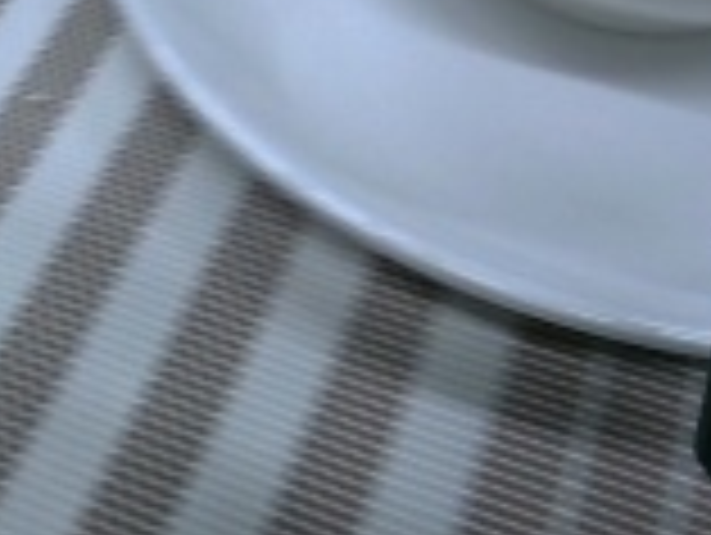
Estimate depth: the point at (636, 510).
I'd say 133 mm.

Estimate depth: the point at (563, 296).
I'd say 129 mm.

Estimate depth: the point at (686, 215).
I'd say 152 mm.

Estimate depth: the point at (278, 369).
I'd say 139 mm.

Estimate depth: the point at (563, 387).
I'd say 141 mm.

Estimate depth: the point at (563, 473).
I'd say 134 mm.

